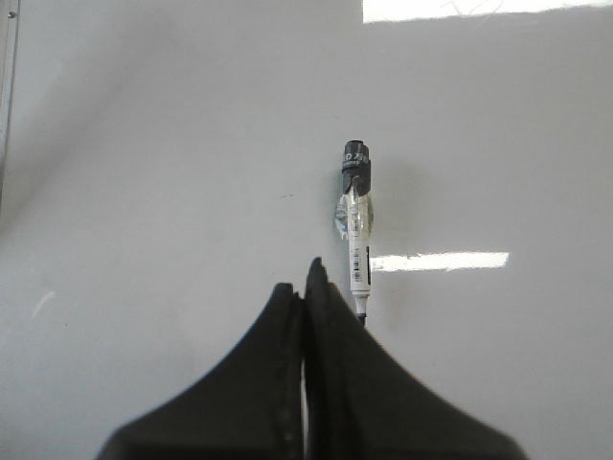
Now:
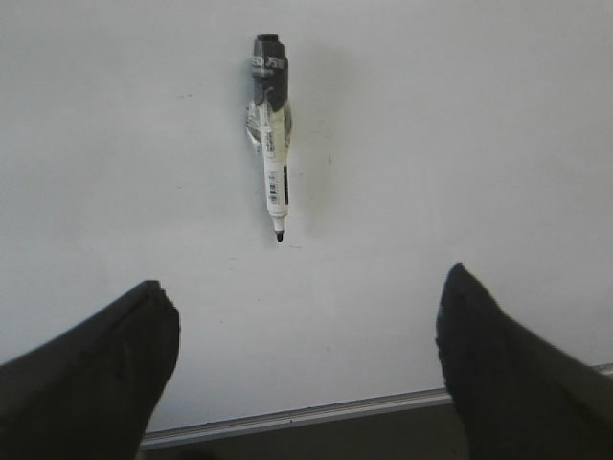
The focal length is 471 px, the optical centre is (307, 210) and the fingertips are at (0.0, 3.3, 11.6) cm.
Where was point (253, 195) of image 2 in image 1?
[337, 285]
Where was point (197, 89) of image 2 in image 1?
[297, 191]
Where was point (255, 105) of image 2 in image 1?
[343, 195]
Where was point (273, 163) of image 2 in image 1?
[357, 241]
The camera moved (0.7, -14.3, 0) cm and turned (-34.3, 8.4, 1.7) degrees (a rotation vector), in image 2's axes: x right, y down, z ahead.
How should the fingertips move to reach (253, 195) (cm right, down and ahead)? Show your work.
Same point in image 1: (337, 285)
Lens distortion: small
Without the rotation = (337, 285) rotated by (34.3, -8.4, -1.7) degrees = (263, -13)
Disparity in y = -13 - 195 = -208 px
Pixels from centre = -13 - 210 = -223 px
Depth = (focal length × move down - pixels from centre × move ahead) / disparity = (471 × (-14.3) - (-223) × 0) / (-208) = (-6735.3 - 0) / (-208) = -6735.3 / (-208) = 32.4 cm
Right of the camera = (x - centre x) × depth / focal length = (253 - 307) × 32.4 / 471 = -3.7 cm
Down from the camera = (y - centre y) × depth / focal length = (195 - 210) × 32.4 / 471 = -1.0 cm
From the fingertips = (right, down, depth) - fingertips = (-3.7, -1.0, 32.4) - (0.0, 3.3, 11.6) = (-3.7, -4.3, 20.8) cm
Between the fingers? no
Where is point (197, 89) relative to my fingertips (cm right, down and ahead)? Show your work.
Same point in image 1: (297, 191)
Lens distortion: small
Without the rotation = (297, 191) rotated by (34.3, -8.4, -1.7) degrees = (208, -142)
Disparity in y = -142 - 89 = -231 px
Pixels from centre = -142 - 210 = -352 px
Depth = (focal length × move down - pixels from centre × move ahead) / disparity = (471 × (-14.3) - (-352) × 0) / (-231) = (-6735.3 - 0) / (-231) = -6735.3 / (-231) = 29.2 cm
Right of the camera = (x - centre x) × depth / focal length = (197 - 307) × 29.2 / 471 = -6.8 cm
Down from the camera = (y - centre y) × depth / focal length = (89 - 210) × 29.2 / 471 = -7.5 cm
From the fingertips = (right, down, depth) - fingertips = (-6.8, -7.5, 29.2) - (0.0, 3.3, 11.6) = (-6.8, -10.8, 17.6) cm
Between the fingers? no
